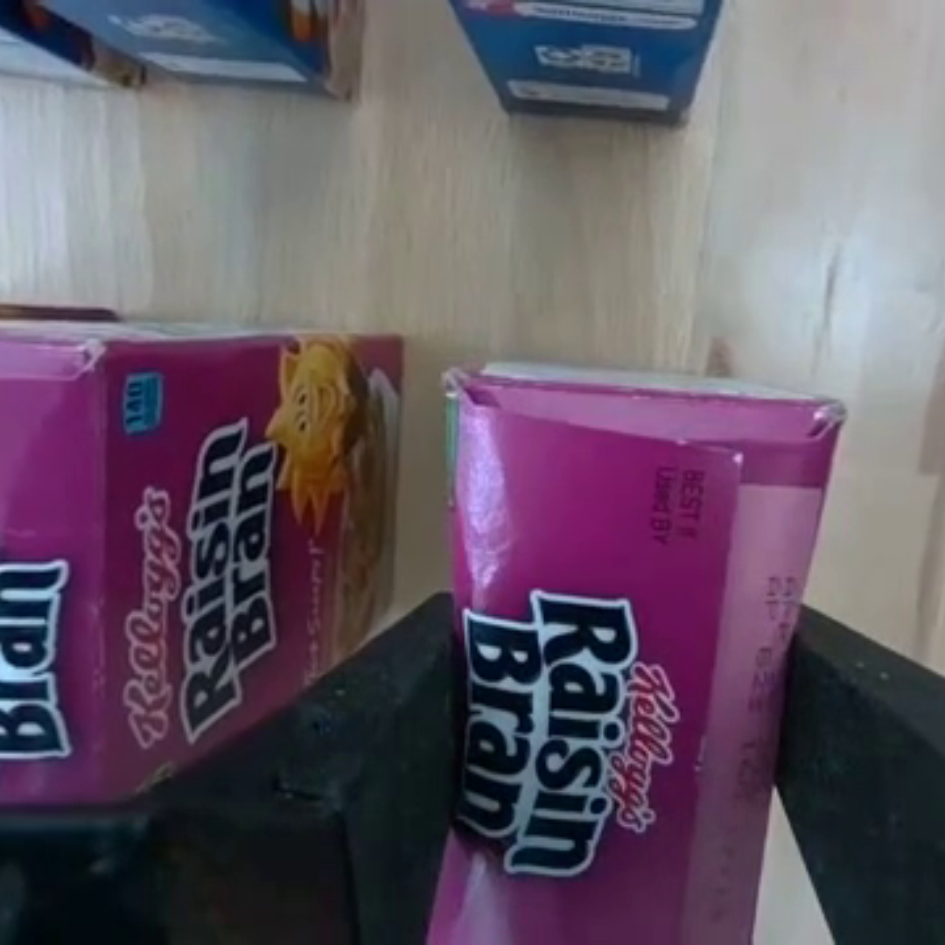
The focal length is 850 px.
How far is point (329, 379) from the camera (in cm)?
16.1
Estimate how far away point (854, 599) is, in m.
0.256
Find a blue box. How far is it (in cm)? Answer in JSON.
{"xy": [584, 56], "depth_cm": 15.1}
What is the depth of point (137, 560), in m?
0.105
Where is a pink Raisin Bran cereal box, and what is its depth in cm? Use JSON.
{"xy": [636, 476], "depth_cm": 8.6}
